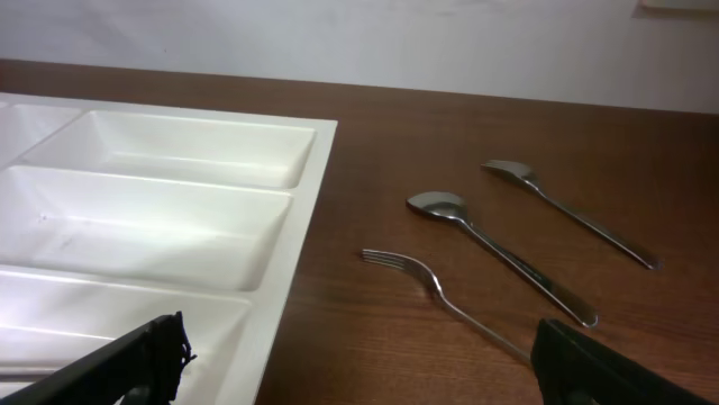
Operator: how much further does the gripper need to advance to be level with the fork at pixel (515, 170)
[inches]
Robot: 12.2 inches
Operator: Should the hand be moved left or right to match up with the spoon at pixel (438, 204)?
Robot: right
Operator: What's the range from the camera to the spoon at pixel (438, 204)? [inches]
Robot: 13.9 inches
Operator: Lateral offset, tool tip to the fork at pixel (515, 170)? [inches]
Robot: right: 6.8 inches
